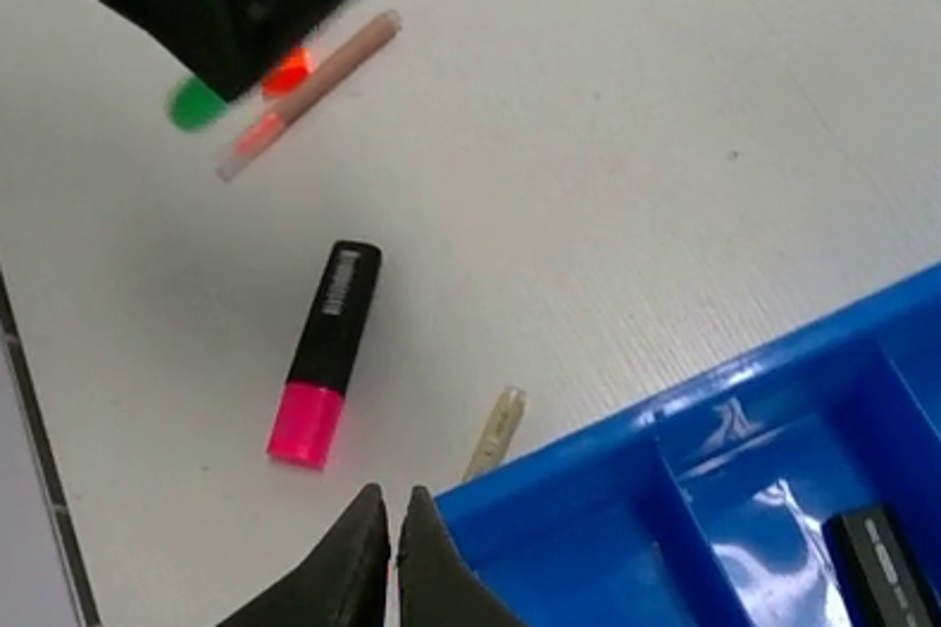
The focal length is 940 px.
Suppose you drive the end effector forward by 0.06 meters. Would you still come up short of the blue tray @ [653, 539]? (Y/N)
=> Y
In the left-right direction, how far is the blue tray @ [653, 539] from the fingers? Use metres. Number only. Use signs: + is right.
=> 0.091
